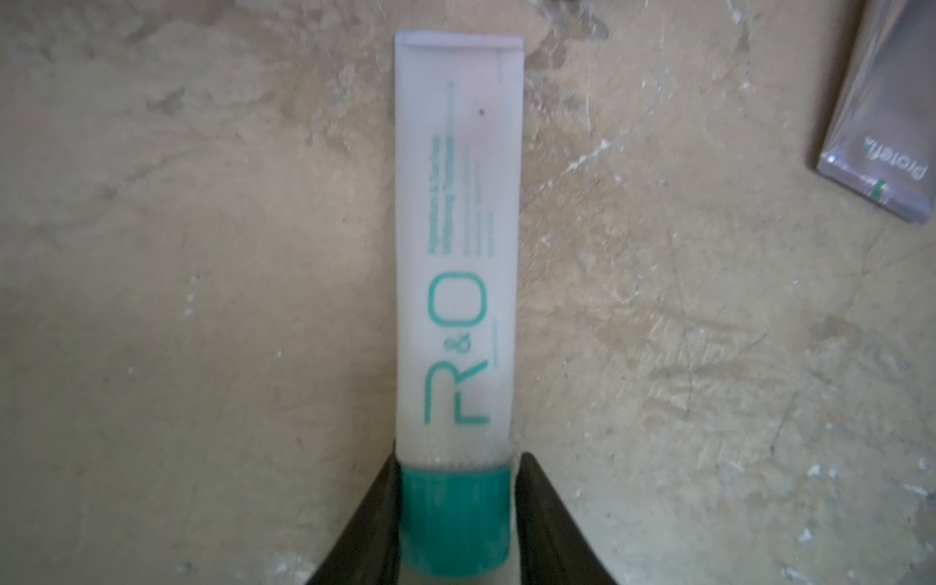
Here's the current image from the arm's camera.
According to the wrist camera, the toothpaste tube seen at (455,243) sits relative to the claw's center line at 5.7 cm up.
Projected onto the approach axis, the distance from the fingertips to the toothpaste tube seen at (455,243) comes to 2.4 cm.
